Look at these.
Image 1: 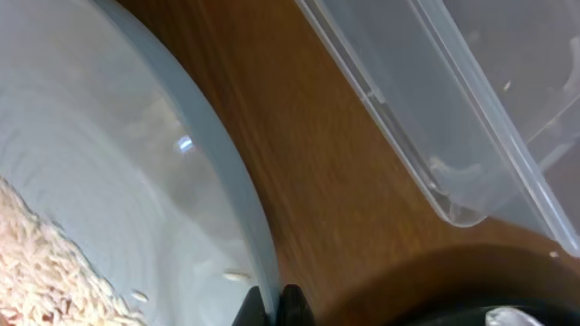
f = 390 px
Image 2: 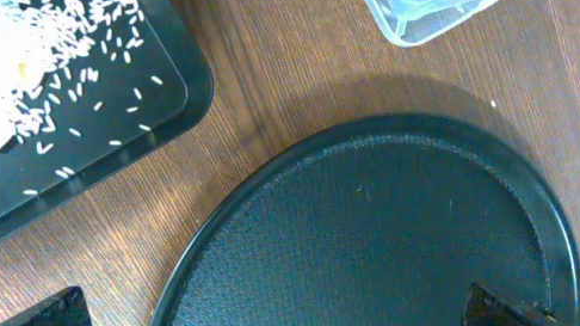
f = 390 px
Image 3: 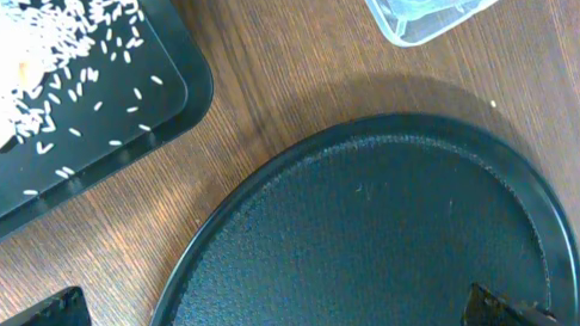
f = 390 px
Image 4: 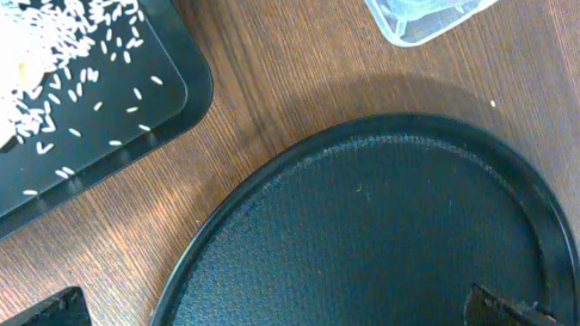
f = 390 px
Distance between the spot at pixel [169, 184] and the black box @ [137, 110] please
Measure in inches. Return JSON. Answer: {"value_in": 1.9}
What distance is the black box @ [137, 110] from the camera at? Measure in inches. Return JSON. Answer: {"value_in": 8.8}
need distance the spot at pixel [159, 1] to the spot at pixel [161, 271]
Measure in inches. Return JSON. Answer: {"value_in": 6.3}
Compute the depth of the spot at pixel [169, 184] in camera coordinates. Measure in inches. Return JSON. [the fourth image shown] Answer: {"value_in": 9.2}
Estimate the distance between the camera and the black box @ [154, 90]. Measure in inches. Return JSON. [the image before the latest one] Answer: {"value_in": 8.9}
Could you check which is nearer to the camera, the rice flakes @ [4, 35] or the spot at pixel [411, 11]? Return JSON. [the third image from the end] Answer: {"value": "rice flakes @ [4, 35]"}
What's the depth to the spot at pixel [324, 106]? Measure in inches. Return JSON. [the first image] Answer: {"value_in": 9.8}
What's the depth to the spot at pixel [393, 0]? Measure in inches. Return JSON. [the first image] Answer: {"value_in": 10.0}
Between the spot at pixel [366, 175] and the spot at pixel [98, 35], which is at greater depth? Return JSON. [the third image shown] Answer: {"value": "spot at pixel [366, 175]"}
